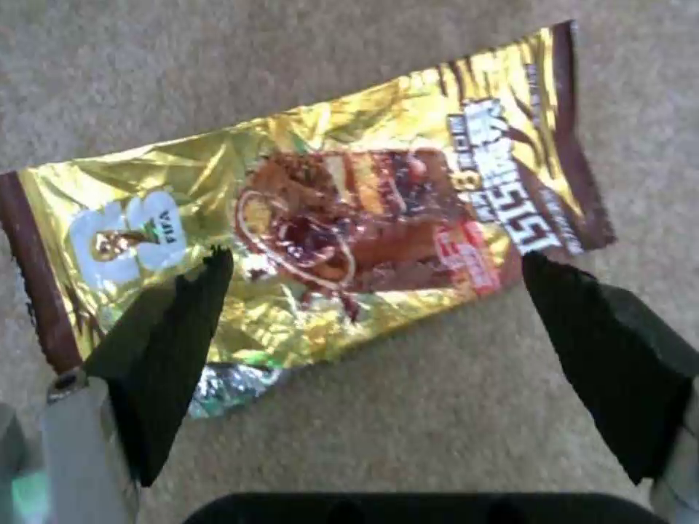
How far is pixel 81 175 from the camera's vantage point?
130 millimetres

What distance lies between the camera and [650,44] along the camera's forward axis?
0.172m

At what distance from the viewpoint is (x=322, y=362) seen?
0.433 feet

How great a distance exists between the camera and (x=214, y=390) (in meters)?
0.125

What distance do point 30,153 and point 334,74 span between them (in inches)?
4.56

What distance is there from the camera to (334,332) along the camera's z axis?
0.439 feet

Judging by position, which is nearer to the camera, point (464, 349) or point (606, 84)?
point (464, 349)

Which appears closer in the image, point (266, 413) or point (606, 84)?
point (266, 413)

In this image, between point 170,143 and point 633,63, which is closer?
point 170,143

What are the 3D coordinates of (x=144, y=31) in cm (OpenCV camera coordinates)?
(-8.3, -7.0, 14.1)

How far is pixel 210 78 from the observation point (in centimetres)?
14.1

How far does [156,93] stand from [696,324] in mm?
235

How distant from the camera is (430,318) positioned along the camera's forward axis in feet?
0.452

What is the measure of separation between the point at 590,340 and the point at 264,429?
10.3 centimetres

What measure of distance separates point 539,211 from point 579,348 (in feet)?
0.215

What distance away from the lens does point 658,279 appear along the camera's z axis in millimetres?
152

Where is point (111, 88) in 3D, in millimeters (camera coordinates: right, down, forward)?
(-92, -51, 136)
